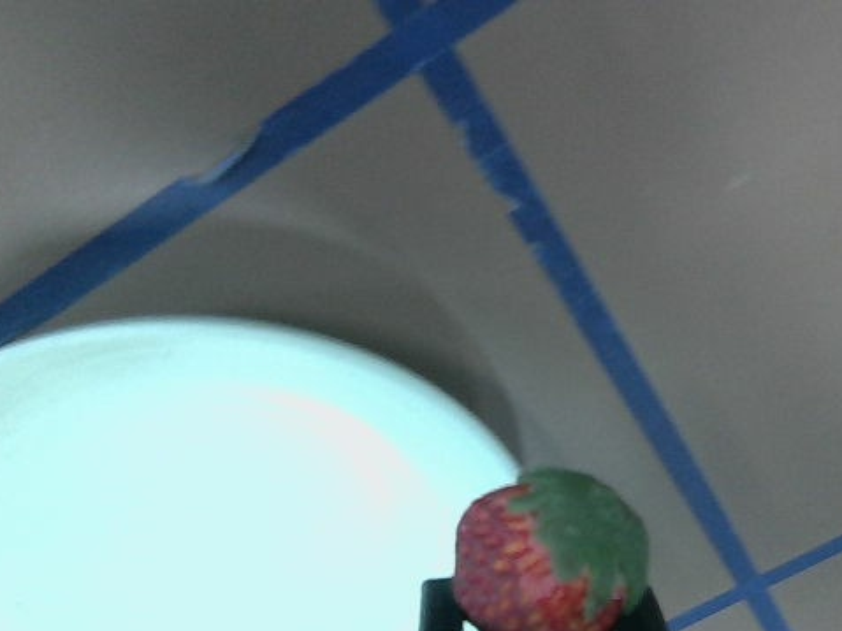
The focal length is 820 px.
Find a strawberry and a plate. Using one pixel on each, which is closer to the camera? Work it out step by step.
Strawberry: pixel (549, 566), depth ≈ 12.8 cm
Plate: pixel (171, 519), depth ≈ 23.7 cm
Depths: 12.8 < 23.7
Closer: strawberry
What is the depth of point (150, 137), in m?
0.179
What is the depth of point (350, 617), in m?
0.275
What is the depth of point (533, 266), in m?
0.215
